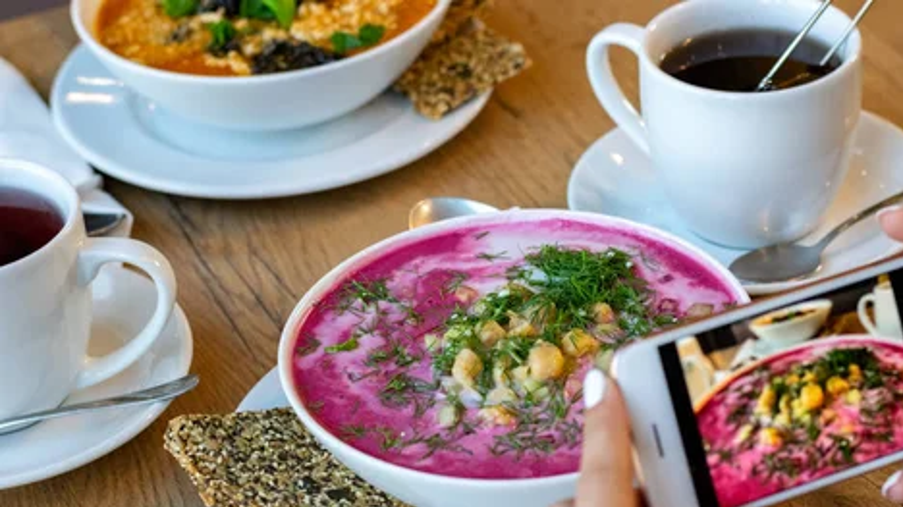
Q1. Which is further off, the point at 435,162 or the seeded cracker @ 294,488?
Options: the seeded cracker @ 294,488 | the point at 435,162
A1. the point at 435,162

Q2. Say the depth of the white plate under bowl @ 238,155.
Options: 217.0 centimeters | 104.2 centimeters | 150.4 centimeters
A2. 104.2 centimeters

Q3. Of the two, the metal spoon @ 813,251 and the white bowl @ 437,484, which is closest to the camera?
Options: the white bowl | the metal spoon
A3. the white bowl

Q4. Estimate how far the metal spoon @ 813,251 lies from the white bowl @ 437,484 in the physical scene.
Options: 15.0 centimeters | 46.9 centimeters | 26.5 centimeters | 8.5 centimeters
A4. 26.5 centimeters

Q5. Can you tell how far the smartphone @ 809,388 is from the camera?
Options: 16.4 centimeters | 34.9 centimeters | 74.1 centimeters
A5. 74.1 centimeters

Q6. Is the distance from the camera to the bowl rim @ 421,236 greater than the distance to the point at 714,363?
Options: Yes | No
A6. Yes

